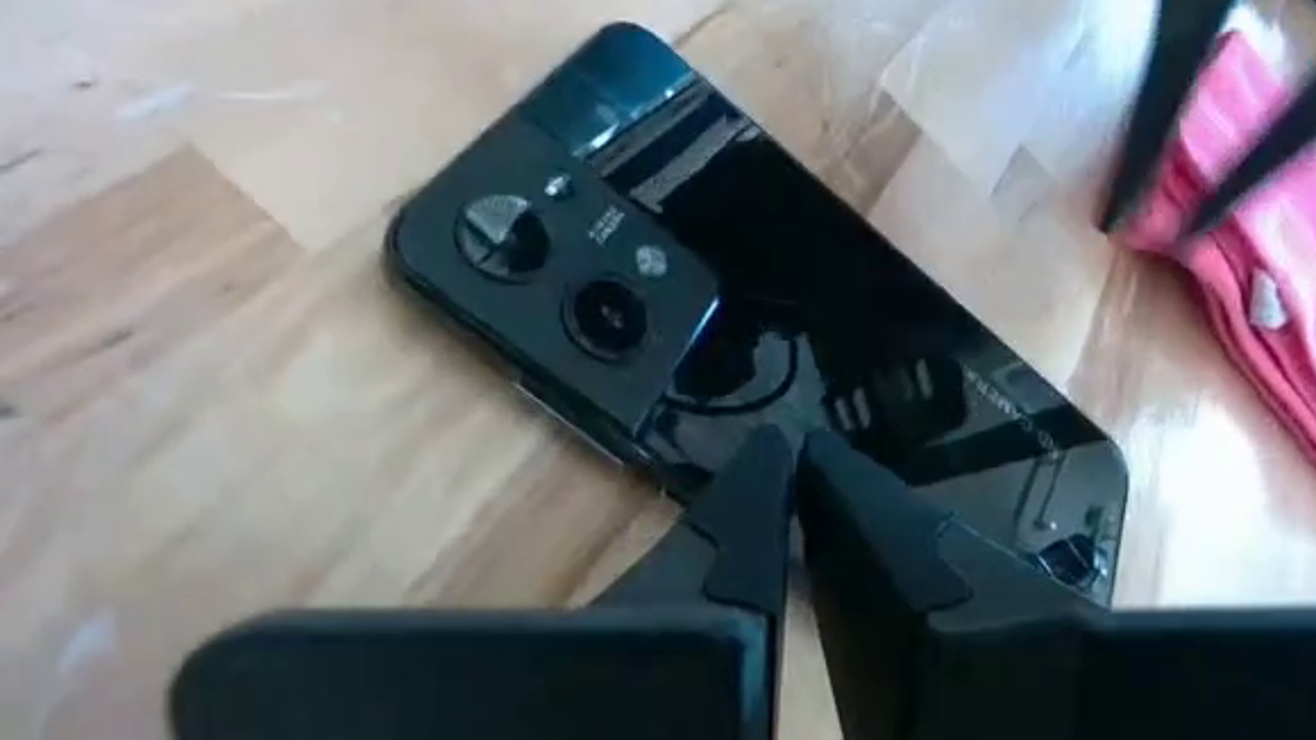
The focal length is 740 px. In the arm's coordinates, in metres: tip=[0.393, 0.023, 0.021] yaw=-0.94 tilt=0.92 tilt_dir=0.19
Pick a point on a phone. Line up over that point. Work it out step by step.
Phone: at (749, 377)
Going straight down, the gripper lands at: (736, 494)
Gap right in the image ≈ -0.003 m
Gap up in the image ≈ 0.017 m
Image right, in the arm's axes = (cos(yaw), sin(yaw)) = (cos(-0.94), sin(-0.94)) = (0.590, -0.808)
Image up, in the arm's axes = (-sin(yaw), cos(yaw)) = (0.808, 0.590)
Move = gap right · image right + gap up · image up = -0.003 · (0.590, -0.808) + 0.017 · (0.808, 0.590) = (0.012, 0.012) m
Target = tip + move = (0.393, 0.023) + (0.012, 0.012) = (0.405, 0.035) m
Distance to move = √(0.012² + 0.012²) = 0.017 m
Lined up before moving (within 0.02 m)? 0.017 < 0.02, so yes
